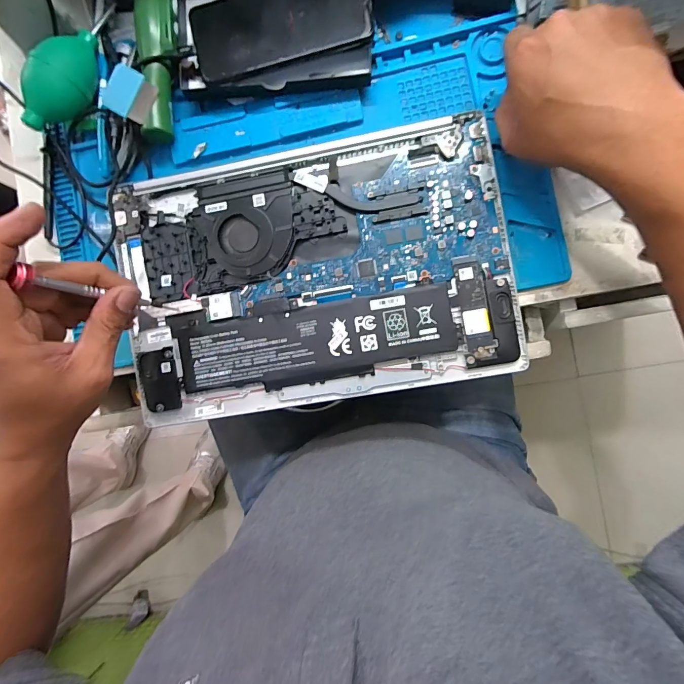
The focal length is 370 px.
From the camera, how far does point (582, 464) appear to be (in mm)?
993

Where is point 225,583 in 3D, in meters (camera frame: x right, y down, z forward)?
(-0.098, 0.202, 0.310)

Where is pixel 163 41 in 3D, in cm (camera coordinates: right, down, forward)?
(-16.1, -27.1, 33.5)

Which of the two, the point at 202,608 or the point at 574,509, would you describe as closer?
the point at 202,608

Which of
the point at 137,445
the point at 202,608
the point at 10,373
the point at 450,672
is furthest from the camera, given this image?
the point at 137,445

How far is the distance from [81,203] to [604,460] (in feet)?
4.126

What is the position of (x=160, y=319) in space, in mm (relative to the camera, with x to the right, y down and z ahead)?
(-174, -22, 356)

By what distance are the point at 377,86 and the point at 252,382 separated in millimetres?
302

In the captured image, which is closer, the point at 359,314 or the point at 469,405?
the point at 359,314

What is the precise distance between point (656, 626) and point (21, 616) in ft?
1.442

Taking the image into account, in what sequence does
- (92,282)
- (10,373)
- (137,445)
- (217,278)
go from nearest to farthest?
1. (10,373)
2. (92,282)
3. (217,278)
4. (137,445)

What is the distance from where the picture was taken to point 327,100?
1.150 feet

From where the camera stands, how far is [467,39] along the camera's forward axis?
1.123 feet

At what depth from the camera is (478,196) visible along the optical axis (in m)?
0.326

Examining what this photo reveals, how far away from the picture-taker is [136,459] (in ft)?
3.764

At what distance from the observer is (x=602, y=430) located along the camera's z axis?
102.0 cm

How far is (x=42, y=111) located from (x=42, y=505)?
13.51 inches

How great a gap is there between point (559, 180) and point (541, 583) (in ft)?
1.051

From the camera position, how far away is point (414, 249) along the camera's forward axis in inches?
13.03

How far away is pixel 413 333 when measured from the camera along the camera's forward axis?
32.6 cm

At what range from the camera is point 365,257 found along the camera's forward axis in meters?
0.335

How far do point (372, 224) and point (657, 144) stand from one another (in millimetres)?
197

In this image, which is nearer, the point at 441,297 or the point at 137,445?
the point at 441,297
